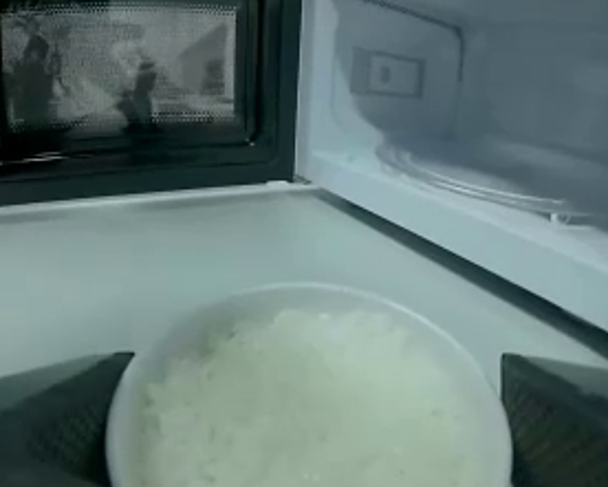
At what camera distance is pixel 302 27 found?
27.0cm

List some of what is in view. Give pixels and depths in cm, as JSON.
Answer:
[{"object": "door", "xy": [120, 62], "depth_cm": 23.7}, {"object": "white table", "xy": [111, 272], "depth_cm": 20.0}]

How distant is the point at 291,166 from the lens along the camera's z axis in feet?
1.090

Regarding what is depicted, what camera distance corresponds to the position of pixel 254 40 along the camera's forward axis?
0.877 feet

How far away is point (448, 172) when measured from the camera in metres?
0.271

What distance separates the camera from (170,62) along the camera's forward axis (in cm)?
25.3

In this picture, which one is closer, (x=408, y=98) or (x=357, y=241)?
(x=357, y=241)

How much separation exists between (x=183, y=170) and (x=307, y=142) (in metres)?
0.123

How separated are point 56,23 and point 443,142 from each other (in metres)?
0.423

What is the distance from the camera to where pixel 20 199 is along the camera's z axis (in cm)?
24.7

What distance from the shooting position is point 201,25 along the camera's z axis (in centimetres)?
24.6

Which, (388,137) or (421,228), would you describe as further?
(388,137)

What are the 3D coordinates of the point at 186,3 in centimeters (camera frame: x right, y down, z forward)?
(-10.2, -20.1, 23.1)

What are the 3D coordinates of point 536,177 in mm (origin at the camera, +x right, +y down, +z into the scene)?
(232, -61, 287)

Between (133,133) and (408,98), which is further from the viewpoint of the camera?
(408,98)

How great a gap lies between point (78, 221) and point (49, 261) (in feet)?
0.219

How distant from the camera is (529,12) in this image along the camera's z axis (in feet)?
0.899

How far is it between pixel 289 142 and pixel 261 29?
0.111 meters
